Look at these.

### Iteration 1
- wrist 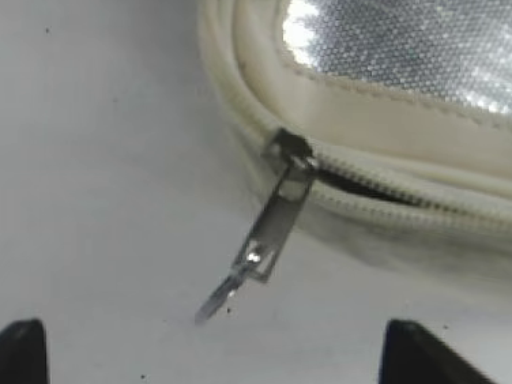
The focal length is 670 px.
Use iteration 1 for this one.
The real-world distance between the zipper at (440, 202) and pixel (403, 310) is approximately 13.9 cm.

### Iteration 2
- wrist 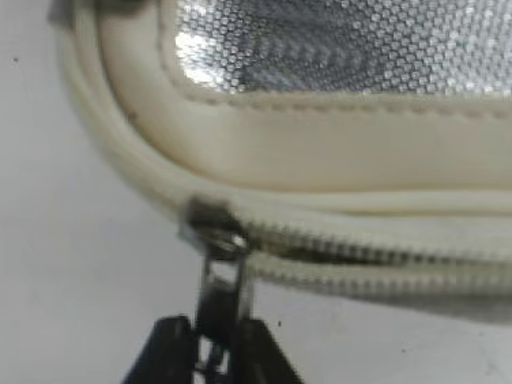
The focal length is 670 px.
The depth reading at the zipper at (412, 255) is 9.2 cm.
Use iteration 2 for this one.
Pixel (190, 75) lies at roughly 10.1 cm from the camera.
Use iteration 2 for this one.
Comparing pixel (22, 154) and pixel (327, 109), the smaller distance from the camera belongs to pixel (327, 109).

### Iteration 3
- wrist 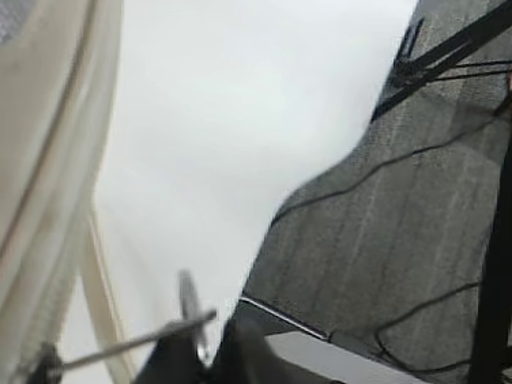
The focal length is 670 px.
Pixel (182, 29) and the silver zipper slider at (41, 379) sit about 19.8 cm from each other.
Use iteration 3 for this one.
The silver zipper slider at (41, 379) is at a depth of 12.5 cm.
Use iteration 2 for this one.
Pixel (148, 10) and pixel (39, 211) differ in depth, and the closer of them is pixel (148, 10).

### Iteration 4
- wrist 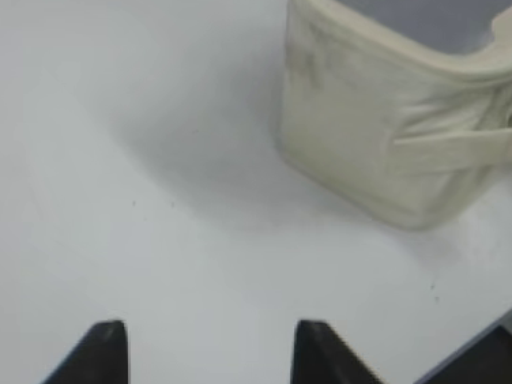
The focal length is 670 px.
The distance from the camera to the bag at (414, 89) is 37.6 cm.
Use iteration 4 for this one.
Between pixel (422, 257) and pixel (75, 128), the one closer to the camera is pixel (422, 257).
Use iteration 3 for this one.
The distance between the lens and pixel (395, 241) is 131.7 cm.
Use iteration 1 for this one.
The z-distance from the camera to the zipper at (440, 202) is 13.4 cm.
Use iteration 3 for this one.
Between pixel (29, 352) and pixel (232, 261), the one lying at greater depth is pixel (232, 261).
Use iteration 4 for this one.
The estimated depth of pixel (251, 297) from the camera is 42.3 cm.
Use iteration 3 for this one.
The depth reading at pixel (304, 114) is 30.5 cm.
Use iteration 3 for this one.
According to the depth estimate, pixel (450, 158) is 139.7 cm from the camera.
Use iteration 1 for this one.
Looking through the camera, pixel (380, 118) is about 13.9 cm away.
